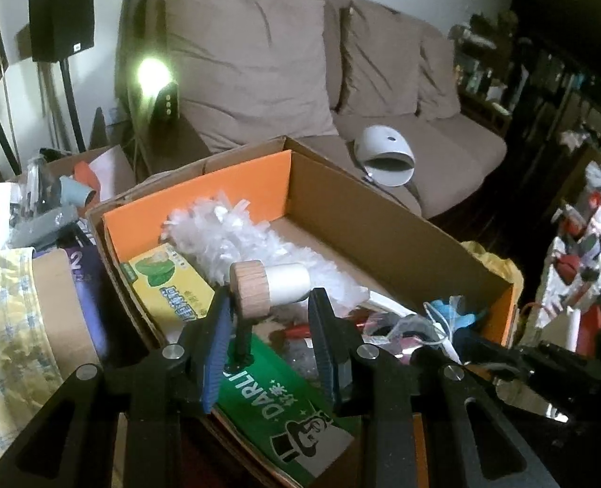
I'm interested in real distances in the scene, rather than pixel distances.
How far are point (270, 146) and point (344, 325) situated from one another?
0.287 m

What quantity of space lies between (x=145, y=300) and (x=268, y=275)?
146 millimetres

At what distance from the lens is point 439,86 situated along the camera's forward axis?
51.54 inches

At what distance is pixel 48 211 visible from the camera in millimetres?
393

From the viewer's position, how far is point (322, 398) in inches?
6.92

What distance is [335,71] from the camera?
3.169 ft

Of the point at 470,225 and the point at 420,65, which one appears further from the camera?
the point at 470,225

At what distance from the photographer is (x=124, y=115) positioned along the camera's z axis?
656mm

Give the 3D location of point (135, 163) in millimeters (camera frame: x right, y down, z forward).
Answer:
(-378, -184, 577)

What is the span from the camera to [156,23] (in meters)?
0.555

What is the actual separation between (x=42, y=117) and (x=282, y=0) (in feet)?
2.919

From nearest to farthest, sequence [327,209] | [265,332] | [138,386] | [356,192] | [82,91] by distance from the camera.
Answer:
[138,386], [265,332], [356,192], [327,209], [82,91]

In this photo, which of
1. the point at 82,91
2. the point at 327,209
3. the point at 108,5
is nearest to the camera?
the point at 327,209

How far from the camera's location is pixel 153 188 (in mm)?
245

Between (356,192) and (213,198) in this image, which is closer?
(213,198)

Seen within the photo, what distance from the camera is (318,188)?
0.351 metres

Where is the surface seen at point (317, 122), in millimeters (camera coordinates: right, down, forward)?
(62, -389, 880)

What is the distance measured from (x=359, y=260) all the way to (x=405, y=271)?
0.063 metres

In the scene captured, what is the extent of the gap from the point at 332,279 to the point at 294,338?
6.0cm

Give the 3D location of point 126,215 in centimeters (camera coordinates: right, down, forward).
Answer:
(-15.1, -2.3, 22.3)

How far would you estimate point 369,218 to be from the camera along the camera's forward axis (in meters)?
0.320

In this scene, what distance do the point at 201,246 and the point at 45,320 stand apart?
174 mm

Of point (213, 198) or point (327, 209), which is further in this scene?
point (327, 209)
